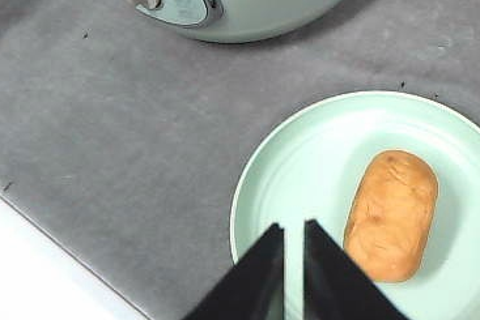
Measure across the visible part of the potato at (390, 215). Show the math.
Real size: about 4.9 cm
Opposite edges: (352, 205), (429, 227)
Size in the image = sqrt((429 - 352)^2 + (227 - 205)^2) = 80 px
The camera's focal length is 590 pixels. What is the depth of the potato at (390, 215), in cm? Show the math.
Distance from the camera = focal length * real size / size in the image = 590 * 4.9 / 80 = 36.1 cm
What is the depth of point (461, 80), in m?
0.475
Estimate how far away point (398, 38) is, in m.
0.506
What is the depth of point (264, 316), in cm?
8.0
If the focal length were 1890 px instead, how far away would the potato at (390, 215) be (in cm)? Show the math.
Distance from the camera = focal length * real size / size in the image = 1890 * 4.9 / 80 = 115.8 cm
